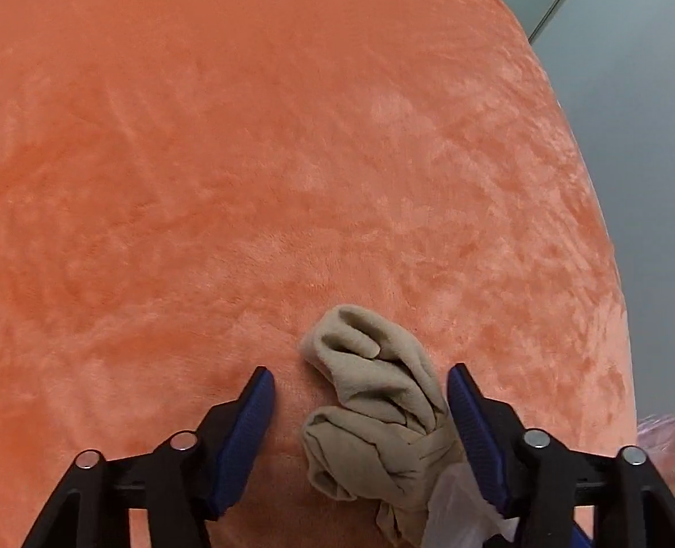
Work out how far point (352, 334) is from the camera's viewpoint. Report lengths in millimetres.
I'd estimate 99 millimetres.
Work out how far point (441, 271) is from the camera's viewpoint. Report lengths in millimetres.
I'd estimate 170 millimetres.
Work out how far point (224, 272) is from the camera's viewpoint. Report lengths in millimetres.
I'd estimate 141 millimetres.
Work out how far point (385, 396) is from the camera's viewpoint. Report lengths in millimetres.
I'd estimate 105 millimetres.
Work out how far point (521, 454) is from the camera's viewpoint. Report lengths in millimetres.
I'd estimate 67 millimetres.
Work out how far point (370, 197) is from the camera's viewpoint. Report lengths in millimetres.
I'd estimate 175 millimetres.
